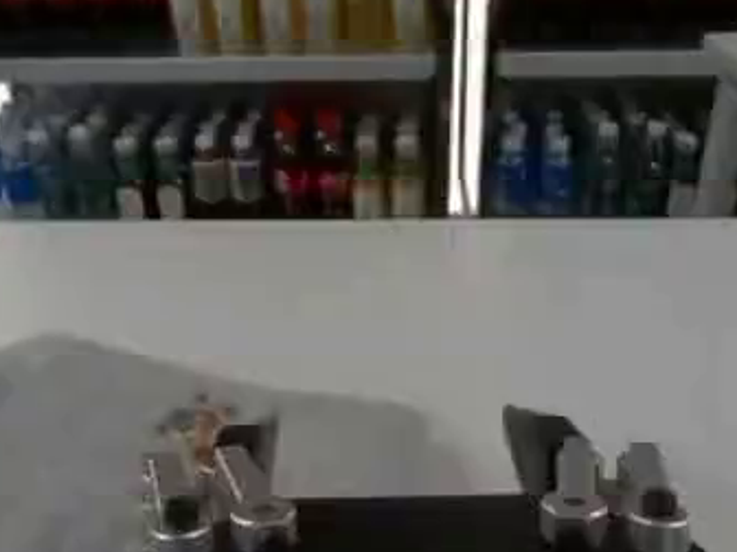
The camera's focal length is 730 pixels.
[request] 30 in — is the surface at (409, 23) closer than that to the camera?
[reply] No.
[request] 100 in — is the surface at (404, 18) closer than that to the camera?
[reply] Yes.
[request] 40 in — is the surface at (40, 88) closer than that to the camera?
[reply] No.
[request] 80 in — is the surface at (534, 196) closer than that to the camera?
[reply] Yes.
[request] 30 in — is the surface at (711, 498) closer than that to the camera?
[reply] Yes.
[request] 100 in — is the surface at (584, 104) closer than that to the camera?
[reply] Yes.
